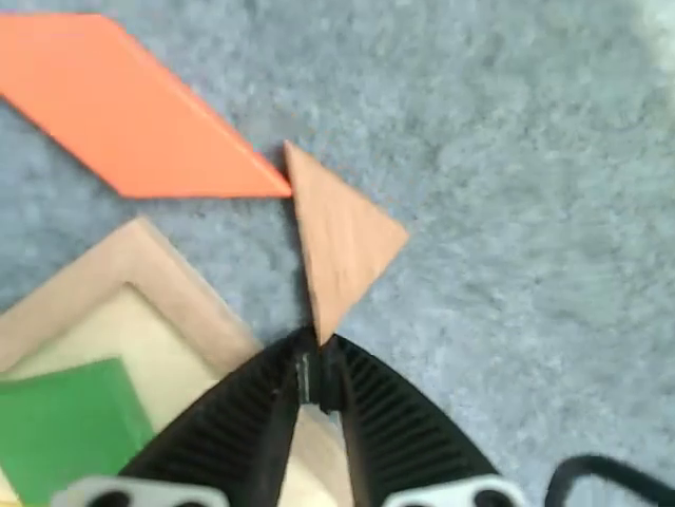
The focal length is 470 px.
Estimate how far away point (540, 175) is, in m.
0.116
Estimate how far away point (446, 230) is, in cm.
11.7
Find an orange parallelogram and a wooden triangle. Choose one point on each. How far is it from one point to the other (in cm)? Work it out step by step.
Orange parallelogram: pixel (76, 73), depth ≈ 9.3 cm
Wooden triangle: pixel (350, 240), depth ≈ 10.9 cm
Gap across the image ≈ 6.2 cm
Depth gap = 10.9 - 9.3 = 1.6 cm
Distance = √(gap across the image² + depth gap²) = √(6.2² + 1.6²) = 6.4 cm
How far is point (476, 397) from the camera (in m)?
0.132
